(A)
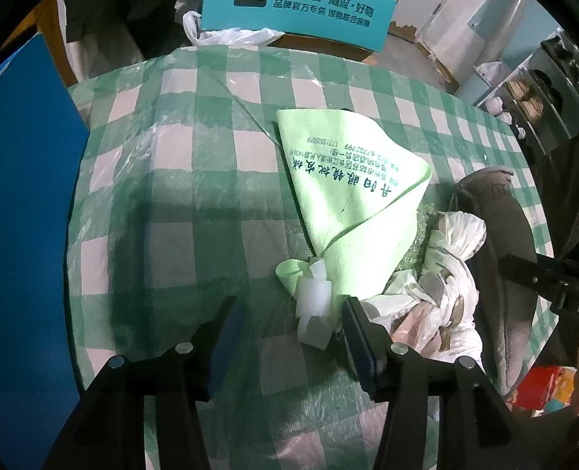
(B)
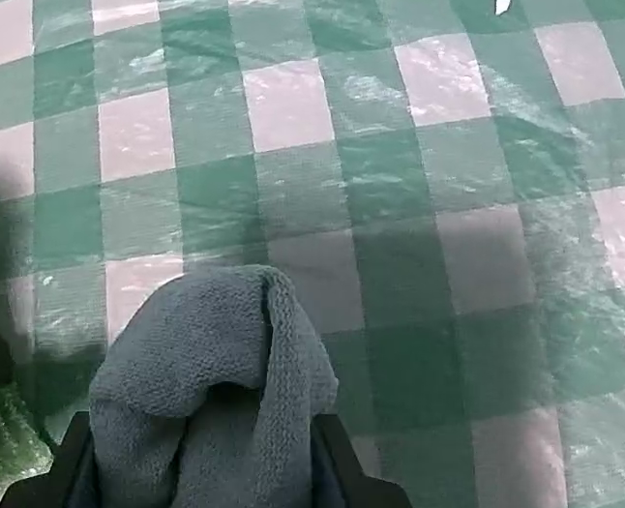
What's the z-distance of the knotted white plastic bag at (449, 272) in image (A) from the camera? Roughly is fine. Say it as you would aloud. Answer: Five inches
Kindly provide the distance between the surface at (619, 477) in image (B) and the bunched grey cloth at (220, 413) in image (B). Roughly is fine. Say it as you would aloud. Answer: Six inches
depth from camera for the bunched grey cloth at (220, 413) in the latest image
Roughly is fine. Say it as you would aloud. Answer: Four inches
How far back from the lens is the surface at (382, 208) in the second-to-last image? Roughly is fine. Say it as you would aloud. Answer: Five inches
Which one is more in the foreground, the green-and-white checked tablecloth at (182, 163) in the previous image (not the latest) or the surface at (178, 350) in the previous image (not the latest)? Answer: The surface at (178, 350) in the previous image (not the latest)
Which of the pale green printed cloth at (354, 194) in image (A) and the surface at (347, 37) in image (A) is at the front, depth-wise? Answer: The pale green printed cloth at (354, 194) in image (A)
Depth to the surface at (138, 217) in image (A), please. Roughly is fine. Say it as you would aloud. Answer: Five inches
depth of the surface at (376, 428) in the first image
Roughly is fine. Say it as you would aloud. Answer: Five inches
